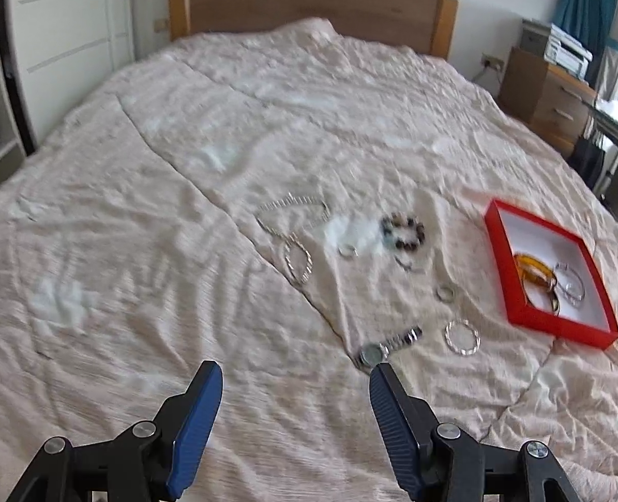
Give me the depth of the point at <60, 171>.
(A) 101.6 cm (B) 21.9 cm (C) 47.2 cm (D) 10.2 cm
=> (C)
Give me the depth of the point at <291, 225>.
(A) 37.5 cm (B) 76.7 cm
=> (A)
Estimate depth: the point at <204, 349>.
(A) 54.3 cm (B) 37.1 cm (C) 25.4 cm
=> (C)
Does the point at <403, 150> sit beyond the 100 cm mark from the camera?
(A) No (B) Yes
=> (A)
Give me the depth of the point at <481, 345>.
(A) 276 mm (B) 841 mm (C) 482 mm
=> (A)
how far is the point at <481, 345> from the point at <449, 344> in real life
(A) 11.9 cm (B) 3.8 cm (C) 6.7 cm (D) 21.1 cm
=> (B)
